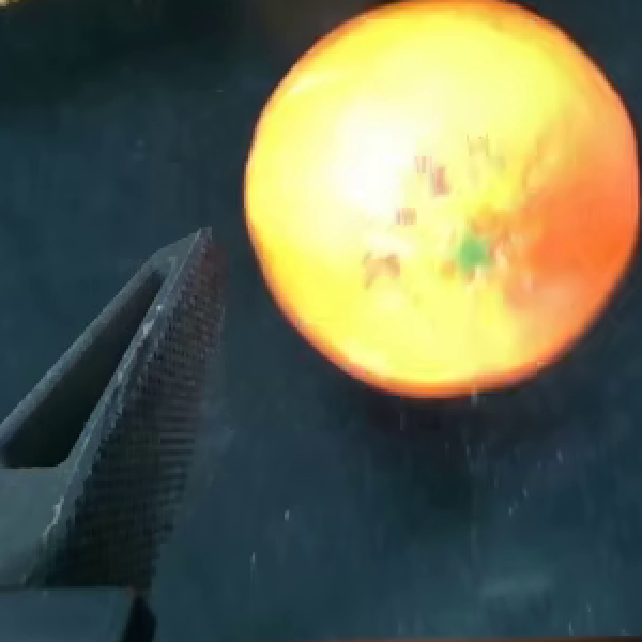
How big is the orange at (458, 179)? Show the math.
Actual size ≈ 6.5 cm
Endpoints: (303, 335), (584, 53)
Apparent size = √((584 - 303)² + (335 - 53)²) = 398 px
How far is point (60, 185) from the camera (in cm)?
16.1
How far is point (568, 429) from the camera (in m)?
0.19
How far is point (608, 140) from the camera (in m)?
0.11
